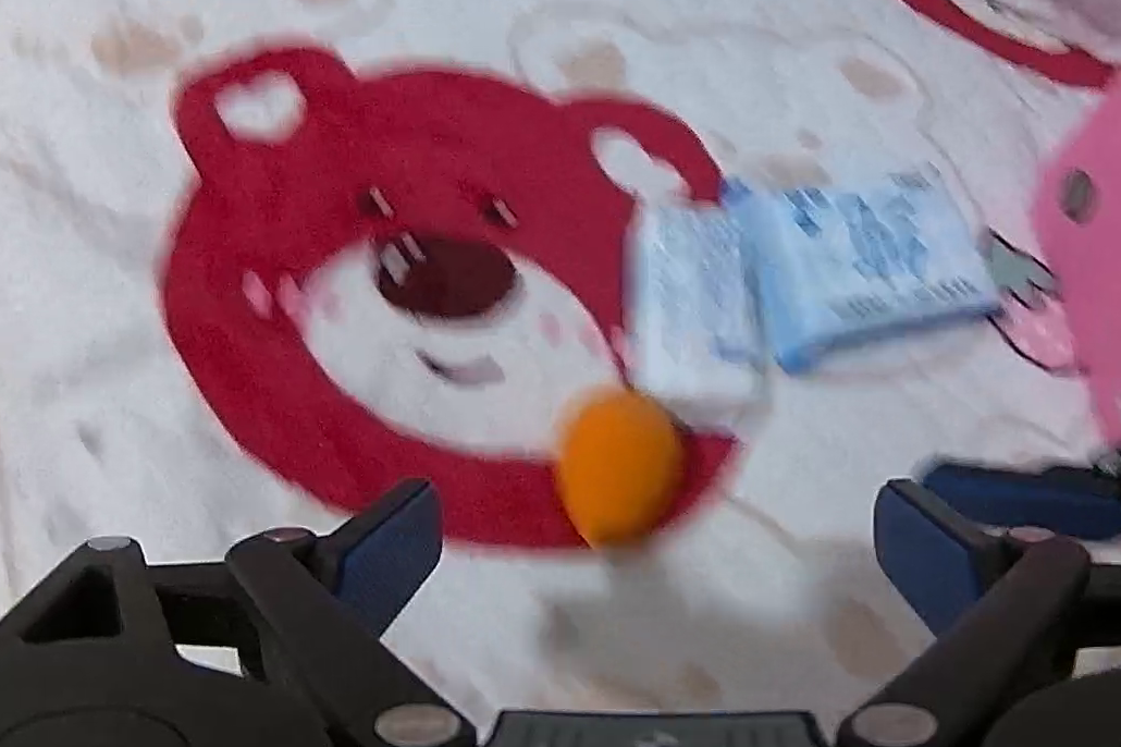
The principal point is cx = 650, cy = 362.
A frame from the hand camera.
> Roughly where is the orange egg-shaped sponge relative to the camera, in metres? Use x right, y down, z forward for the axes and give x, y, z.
-0.009, 0.053, 0.251
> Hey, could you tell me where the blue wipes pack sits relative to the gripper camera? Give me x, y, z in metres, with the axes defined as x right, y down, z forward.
0.092, -0.011, 0.331
